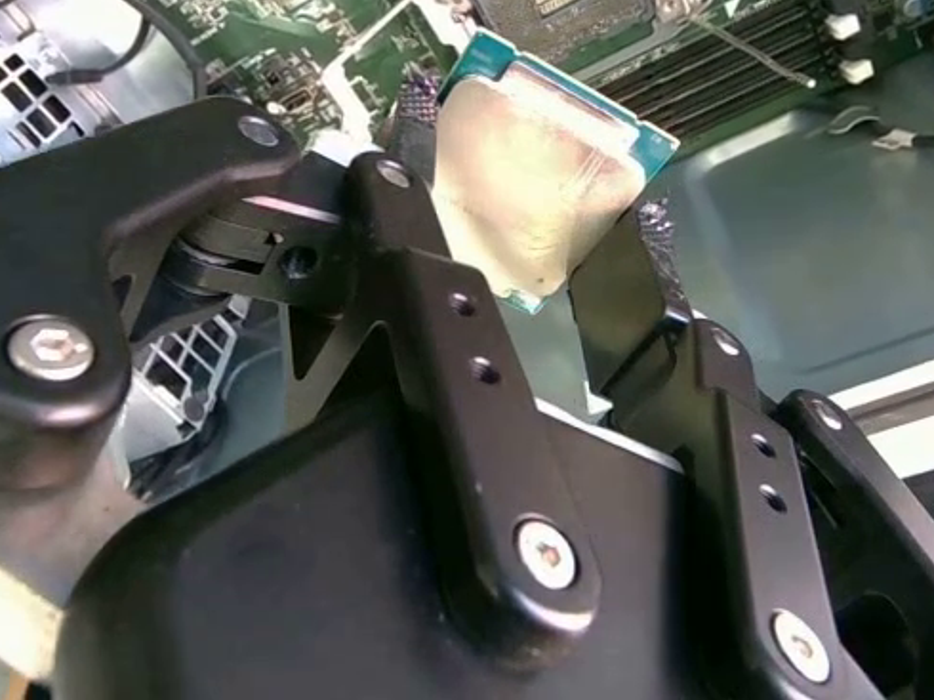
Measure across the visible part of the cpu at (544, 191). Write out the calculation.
Physical span ~ 3.7 cm
Edge pixels: (435, 128), (608, 229)
Apparent span = sqrt((608 - 435)**2 + (229 - 128)**2) = 200 px
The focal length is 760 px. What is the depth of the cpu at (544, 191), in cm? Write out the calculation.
Depth = focal length * physical span / apparent span = 760 * 3.7 / 200 = 14.1 cm
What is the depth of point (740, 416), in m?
0.093
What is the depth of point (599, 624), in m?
0.065
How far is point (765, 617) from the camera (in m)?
0.067
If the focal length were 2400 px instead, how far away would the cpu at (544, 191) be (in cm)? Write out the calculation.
Depth = focal length * physical span / apparent span = 2400 * 3.7 / 200 = 44.4 cm
